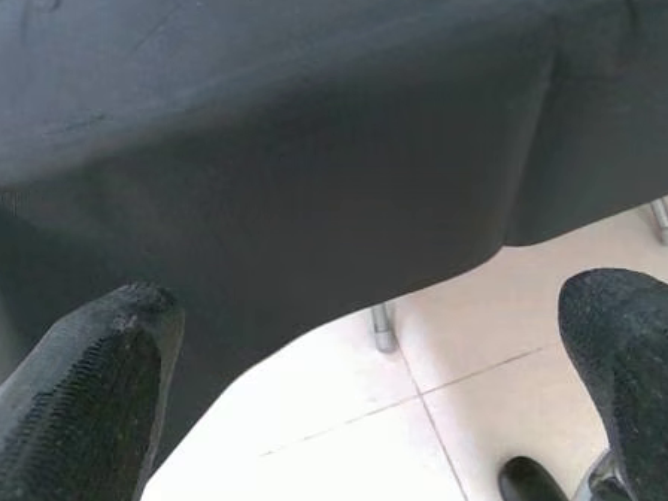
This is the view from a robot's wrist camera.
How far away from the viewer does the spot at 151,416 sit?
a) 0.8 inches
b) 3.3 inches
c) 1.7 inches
b
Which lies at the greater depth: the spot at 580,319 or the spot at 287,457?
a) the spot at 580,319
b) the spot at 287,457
b
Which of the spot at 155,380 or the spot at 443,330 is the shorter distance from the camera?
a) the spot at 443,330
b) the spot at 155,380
b
